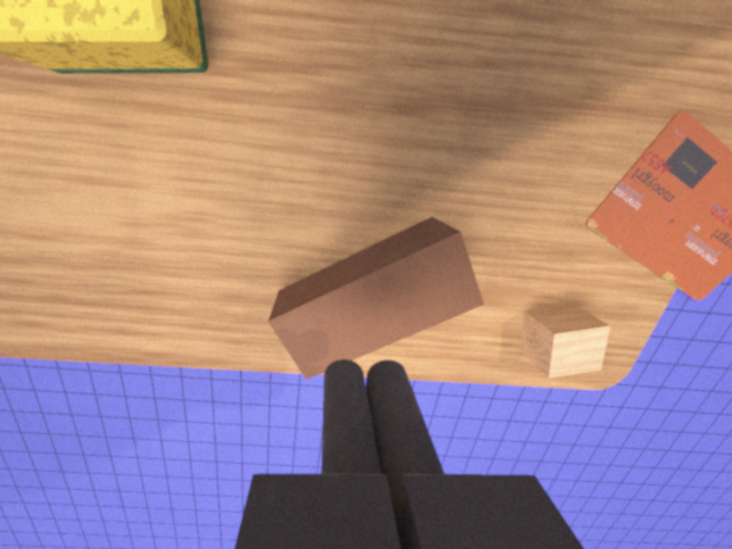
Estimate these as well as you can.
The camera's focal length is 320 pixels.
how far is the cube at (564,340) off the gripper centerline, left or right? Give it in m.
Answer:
right: 0.10
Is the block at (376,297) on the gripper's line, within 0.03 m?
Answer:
yes
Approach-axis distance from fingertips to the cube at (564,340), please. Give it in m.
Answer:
0.05
